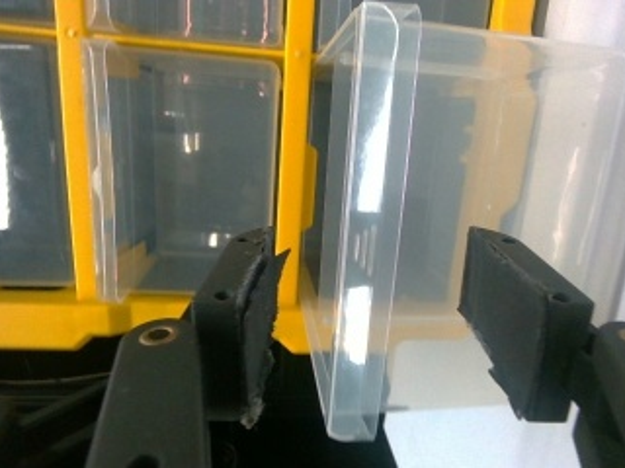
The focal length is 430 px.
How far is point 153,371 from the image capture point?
6.2 cm

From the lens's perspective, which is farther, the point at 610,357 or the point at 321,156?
the point at 321,156

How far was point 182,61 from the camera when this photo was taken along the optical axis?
0.197 meters

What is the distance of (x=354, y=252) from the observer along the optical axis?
111 millimetres

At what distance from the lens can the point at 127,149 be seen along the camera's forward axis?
20.5 cm

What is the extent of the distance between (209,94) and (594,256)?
0.182 m

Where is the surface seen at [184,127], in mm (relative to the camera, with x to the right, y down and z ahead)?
(-62, -52, 211)

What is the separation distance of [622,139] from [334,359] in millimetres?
131

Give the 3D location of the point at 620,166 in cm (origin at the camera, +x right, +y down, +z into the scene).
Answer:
(11.3, -2.5, 14.9)

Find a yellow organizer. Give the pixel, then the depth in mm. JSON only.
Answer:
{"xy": [293, 147], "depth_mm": 201}

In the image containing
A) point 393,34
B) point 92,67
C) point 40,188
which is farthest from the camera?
point 40,188

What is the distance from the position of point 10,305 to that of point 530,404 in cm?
22.4

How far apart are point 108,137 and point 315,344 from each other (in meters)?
0.128

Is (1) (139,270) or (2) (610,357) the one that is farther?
(1) (139,270)

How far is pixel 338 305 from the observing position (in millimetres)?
114

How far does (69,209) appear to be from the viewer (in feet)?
0.670

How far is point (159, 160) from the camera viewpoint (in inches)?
8.55

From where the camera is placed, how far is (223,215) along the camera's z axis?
22.3cm
